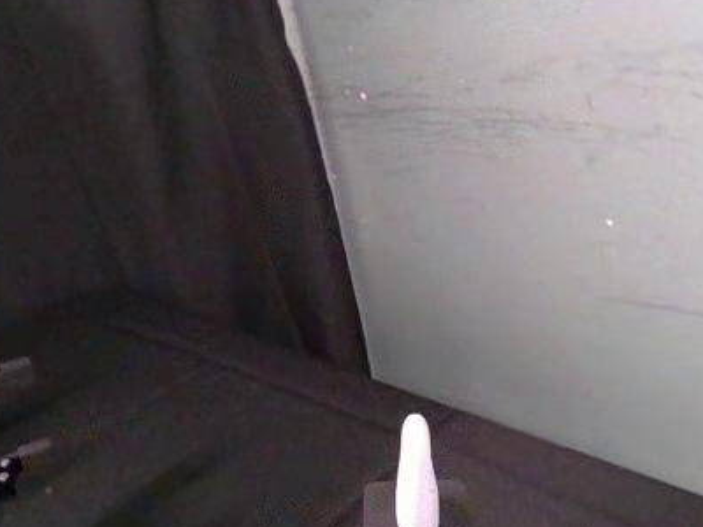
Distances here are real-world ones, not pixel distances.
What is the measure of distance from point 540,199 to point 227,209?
1.451ft

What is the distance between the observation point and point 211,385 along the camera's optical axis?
652mm

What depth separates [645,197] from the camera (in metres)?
0.691

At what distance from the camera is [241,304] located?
104.4cm

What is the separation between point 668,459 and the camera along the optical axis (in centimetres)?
80.6

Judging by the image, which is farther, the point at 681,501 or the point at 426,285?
the point at 426,285

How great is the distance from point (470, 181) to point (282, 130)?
275 millimetres

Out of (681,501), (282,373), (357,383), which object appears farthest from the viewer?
(282,373)

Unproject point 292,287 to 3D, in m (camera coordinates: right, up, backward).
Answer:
(-0.087, -0.035, -1.038)

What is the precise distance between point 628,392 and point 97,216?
70.9cm

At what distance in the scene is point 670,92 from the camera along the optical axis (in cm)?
63.2

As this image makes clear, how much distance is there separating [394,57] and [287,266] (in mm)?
350

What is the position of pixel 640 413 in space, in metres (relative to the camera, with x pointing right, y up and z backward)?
(0.339, -0.176, -0.805)

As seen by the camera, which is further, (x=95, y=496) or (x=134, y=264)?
(x=134, y=264)

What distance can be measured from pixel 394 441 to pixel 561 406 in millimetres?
441

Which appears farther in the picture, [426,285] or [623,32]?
[426,285]

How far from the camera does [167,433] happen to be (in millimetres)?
594

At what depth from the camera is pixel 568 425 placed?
0.891 metres

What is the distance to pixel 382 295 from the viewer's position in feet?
3.414

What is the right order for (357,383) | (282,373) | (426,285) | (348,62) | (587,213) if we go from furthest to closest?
(426,285) > (348,62) > (587,213) > (282,373) > (357,383)

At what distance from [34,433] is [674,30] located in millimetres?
687

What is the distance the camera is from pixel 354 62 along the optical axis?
88.4 cm

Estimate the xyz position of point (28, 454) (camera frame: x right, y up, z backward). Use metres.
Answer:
(-0.198, -0.117, -0.431)
